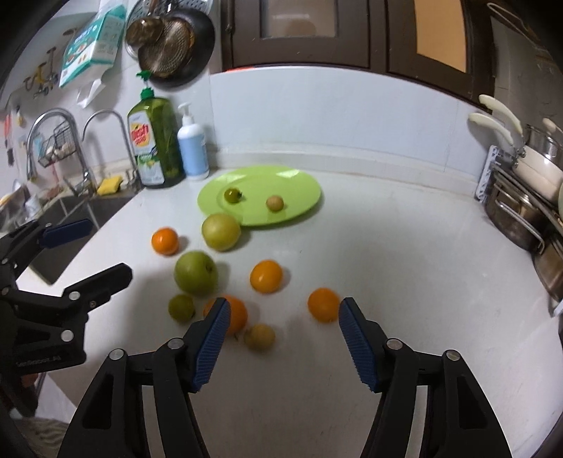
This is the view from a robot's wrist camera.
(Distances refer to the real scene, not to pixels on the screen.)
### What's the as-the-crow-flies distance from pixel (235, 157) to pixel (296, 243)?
Around 32.3 cm.

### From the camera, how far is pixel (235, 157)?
Around 49.9 cm.

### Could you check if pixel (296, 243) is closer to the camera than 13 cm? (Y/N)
N.

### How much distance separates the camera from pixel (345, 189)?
Around 42.1 cm.

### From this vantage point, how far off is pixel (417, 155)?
Around 42.5 cm.

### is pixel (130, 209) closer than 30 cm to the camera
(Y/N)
N.

